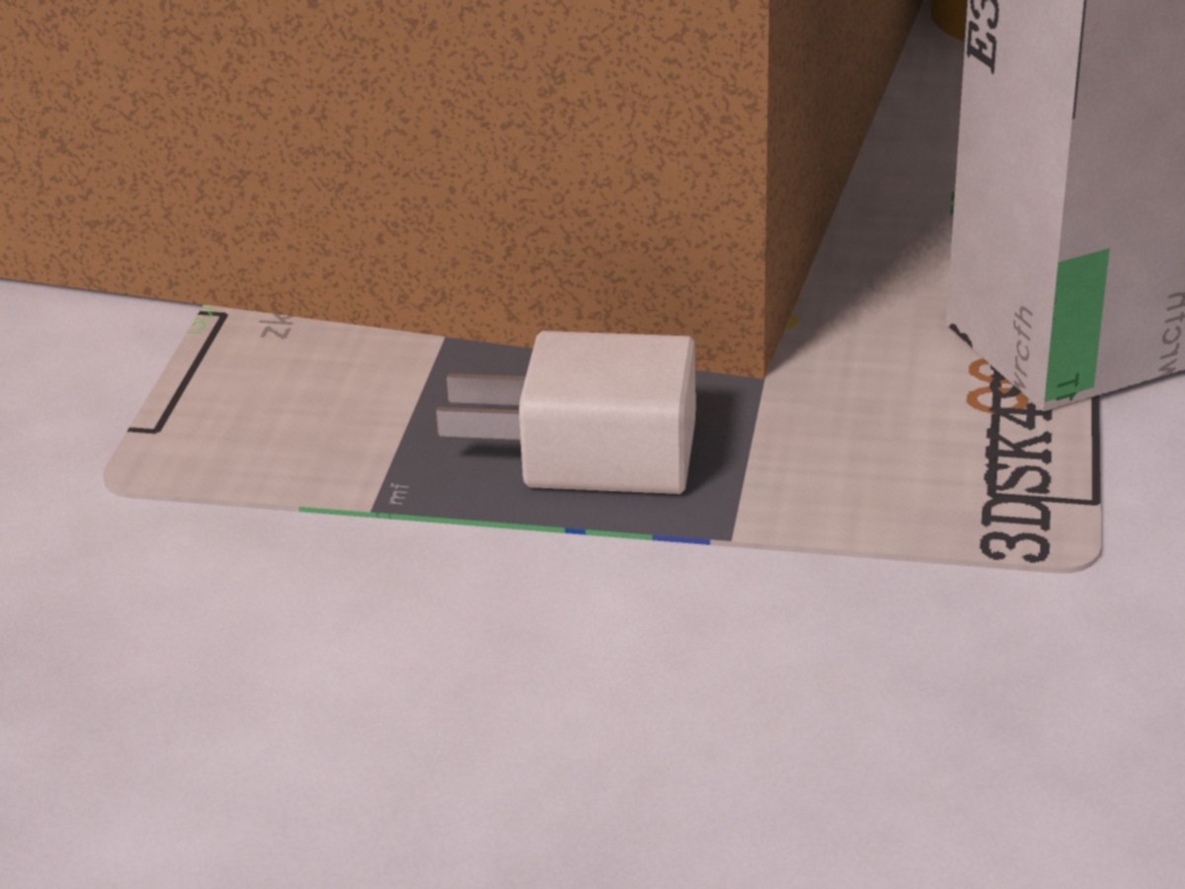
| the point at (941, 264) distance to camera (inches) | 21 |
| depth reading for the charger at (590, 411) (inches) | 18 |
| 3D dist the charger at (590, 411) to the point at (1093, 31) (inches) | 5 |
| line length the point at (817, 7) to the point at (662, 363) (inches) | 4 |
